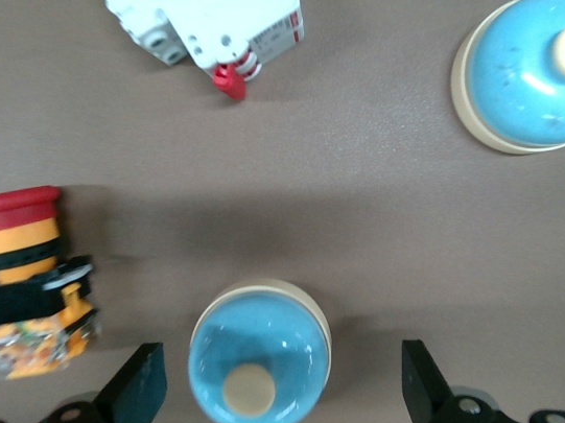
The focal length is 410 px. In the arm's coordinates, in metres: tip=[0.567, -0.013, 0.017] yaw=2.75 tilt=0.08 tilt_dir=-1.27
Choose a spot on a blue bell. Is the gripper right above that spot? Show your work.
Blue bell: pixel (260, 371)
Going straight down, the gripper lands at: (282, 349)
Offset right in the image ≈ -0.007 m
Offset up in the image ≈ -0.004 m
Image right, in the arm's axes = (cos(yaw), sin(yaw)) = (cos(2.75), sin(2.75)) = (-0.924, 0.382)
Image up, in the arm's axes = (-sin(yaw), cos(yaw)) = (-0.382, -0.924)
Move = offset right × image right + offset up × image up = -0.007 × (-0.924, 0.382) + (-0.004) × (-0.382, -0.924) = (0.008, 0.001) m
Target = tip + move = (0.567, -0.013) + (0.008, 0.001) = (0.575, -0.012) m
Distance to move = √(0.008² + 0.001²) = 0.008 m
Lined up (within 0.02 m)? 0.008 < 0.02, so yes
